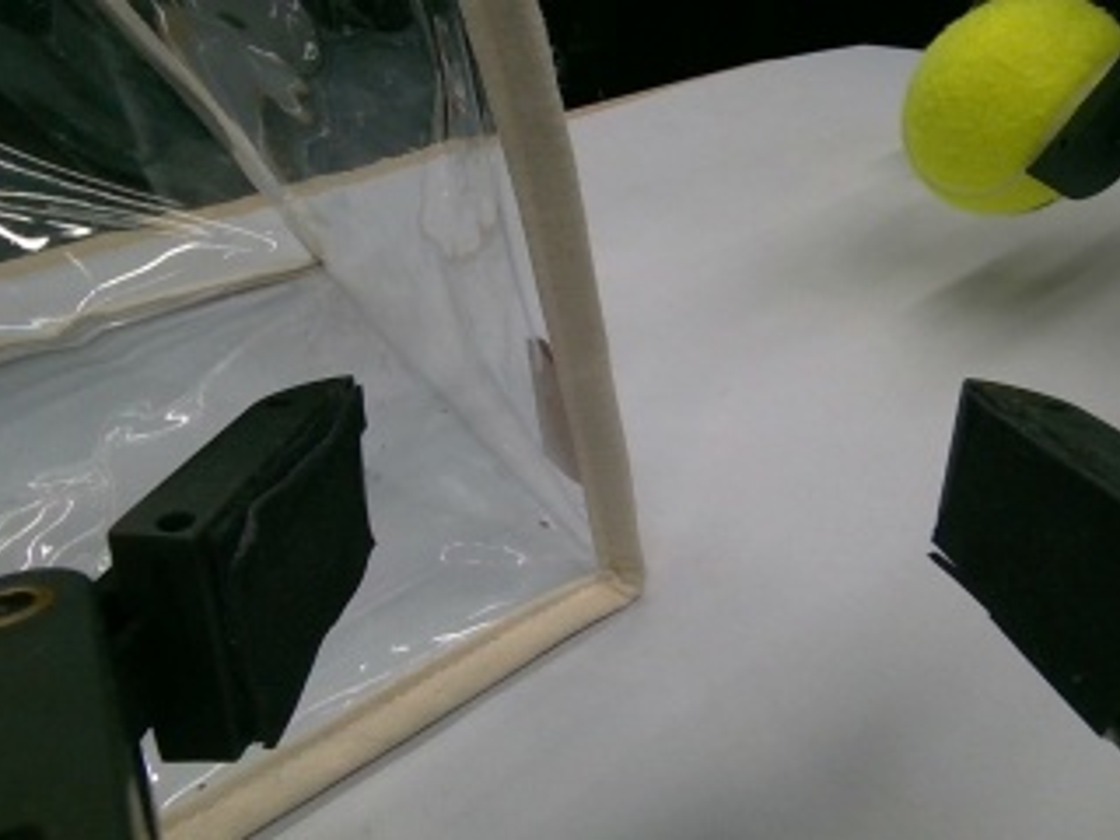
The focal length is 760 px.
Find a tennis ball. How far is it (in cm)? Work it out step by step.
Location: (1016, 61)
Opposite edges: (924, 59), (1061, 122)
Apparent span = sqrt((1061 - 924)^2 + (122 - 59)^2) = 151 px
Physical span ≈ 4.8 cm
Depth = focal length * physical span / apparent span = 760 * 4.8 / 151 = 24.2 cm
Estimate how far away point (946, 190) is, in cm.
25.3
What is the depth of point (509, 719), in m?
0.155
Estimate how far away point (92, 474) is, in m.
0.232
